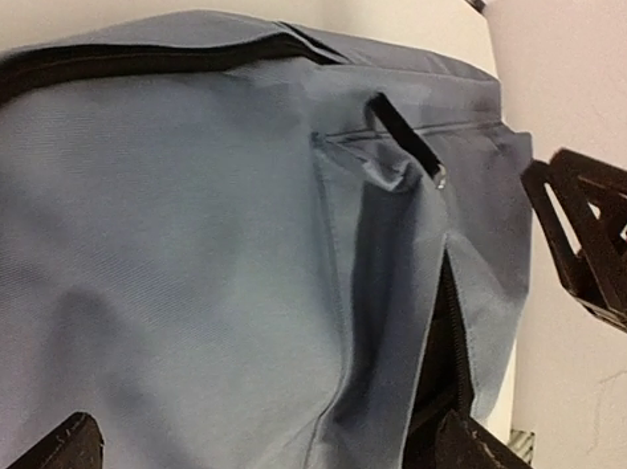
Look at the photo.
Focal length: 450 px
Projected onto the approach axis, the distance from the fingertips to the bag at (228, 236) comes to 0.071 meters.
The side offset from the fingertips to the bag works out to 0.016 meters to the left.
